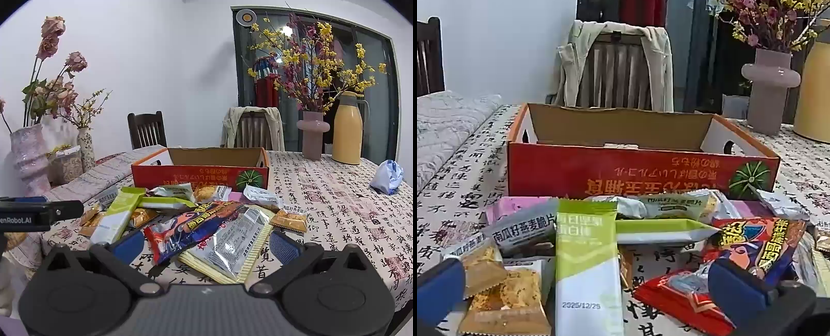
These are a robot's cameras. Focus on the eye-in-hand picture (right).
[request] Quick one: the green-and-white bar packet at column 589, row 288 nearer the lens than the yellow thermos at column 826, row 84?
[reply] Yes.
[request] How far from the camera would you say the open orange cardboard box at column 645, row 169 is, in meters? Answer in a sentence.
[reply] In camera coordinates, the open orange cardboard box at column 645, row 169 has a depth of 0.425 meters.
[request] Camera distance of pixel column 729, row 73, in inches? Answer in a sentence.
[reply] The camera is separated from pixel column 729, row 73 by 145.7 inches.
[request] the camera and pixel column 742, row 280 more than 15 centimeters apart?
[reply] No.
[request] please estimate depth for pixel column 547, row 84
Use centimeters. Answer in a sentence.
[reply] The camera sees pixel column 547, row 84 at a depth of 217.1 centimeters.
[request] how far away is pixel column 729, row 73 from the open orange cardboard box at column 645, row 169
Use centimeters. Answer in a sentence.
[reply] The open orange cardboard box at column 645, row 169 and pixel column 729, row 73 are 357.2 centimeters apart.
